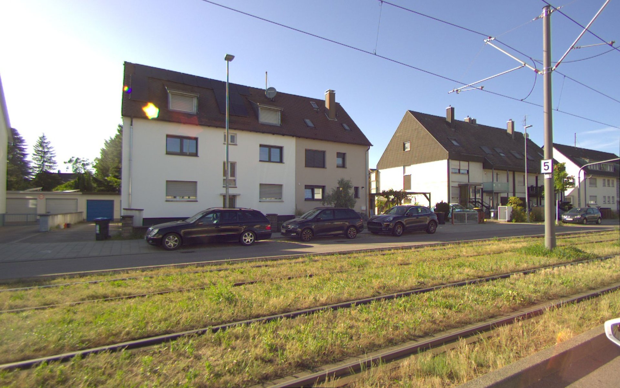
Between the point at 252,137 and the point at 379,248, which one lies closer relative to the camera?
the point at 379,248

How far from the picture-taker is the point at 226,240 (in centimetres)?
1326

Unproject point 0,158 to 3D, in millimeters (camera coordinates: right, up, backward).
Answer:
(-22314, 2617, -22711)

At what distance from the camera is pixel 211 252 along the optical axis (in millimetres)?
10321

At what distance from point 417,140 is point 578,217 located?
1641 cm

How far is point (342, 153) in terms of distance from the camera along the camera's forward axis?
27278mm

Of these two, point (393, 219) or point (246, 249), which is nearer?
point (246, 249)

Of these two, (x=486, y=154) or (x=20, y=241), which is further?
(x=486, y=154)

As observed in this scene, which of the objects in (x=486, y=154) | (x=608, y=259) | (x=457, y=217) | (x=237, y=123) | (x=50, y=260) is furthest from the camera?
(x=486, y=154)

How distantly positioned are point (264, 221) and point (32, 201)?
96.6 ft

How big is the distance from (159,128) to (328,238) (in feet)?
43.1

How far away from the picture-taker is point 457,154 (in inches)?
1350

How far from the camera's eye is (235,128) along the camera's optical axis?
22.5 metres

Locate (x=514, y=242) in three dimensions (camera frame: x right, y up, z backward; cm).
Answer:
(723, -156, -1135)

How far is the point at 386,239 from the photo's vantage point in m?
14.1

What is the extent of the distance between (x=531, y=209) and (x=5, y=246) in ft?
126

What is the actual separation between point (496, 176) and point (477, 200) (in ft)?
14.9

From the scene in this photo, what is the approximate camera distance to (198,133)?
2126 cm

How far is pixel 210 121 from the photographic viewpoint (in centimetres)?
2137

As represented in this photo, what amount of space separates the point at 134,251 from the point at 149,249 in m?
0.48

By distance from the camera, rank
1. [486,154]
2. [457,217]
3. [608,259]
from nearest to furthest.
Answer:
[608,259], [457,217], [486,154]

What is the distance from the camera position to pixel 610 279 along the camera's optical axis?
6.16m

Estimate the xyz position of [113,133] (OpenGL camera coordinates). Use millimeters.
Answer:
(-35343, 10757, -56468)
